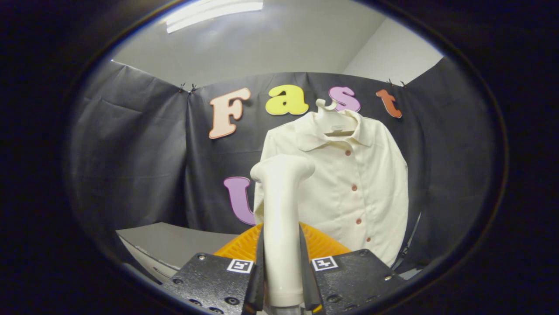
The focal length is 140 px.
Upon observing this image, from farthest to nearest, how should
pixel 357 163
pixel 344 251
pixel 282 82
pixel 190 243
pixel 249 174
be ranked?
pixel 282 82, pixel 249 174, pixel 190 243, pixel 357 163, pixel 344 251

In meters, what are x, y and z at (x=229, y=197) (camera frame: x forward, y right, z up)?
(0.657, -0.264, -0.192)

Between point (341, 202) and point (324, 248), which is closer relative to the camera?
point (324, 248)

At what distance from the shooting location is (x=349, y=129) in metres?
0.35

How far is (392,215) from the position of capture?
0.914ft

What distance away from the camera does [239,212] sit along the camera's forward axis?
646mm

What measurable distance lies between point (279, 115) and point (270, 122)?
0.216ft

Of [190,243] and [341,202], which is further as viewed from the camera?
[190,243]

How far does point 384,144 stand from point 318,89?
0.61 meters

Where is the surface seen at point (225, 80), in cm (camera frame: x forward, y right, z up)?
(78.9, -40.3, 66.5)

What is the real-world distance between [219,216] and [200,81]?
2.31 meters

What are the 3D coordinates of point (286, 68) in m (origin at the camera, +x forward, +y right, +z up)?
(1.834, 0.063, 1.771)

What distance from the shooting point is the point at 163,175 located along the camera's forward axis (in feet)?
1.65

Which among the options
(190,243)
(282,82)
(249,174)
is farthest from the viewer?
(282,82)

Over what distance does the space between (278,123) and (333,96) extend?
40.4 centimetres

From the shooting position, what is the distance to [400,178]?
307mm

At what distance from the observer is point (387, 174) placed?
12.40 inches

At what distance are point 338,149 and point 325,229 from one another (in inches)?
8.56

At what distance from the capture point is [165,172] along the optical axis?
0.52 metres

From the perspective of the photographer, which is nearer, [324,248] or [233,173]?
[324,248]

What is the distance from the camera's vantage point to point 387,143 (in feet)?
1.13

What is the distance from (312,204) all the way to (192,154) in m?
0.68

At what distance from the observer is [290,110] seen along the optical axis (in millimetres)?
700
